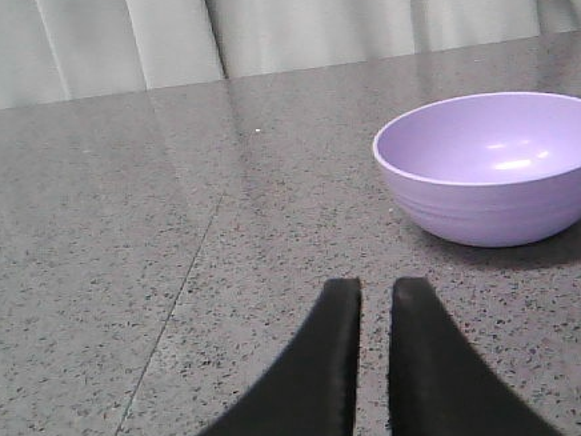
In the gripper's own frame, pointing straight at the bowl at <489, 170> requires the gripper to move down.
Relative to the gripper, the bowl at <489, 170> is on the right.
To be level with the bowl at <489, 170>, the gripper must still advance 11.1 inches.
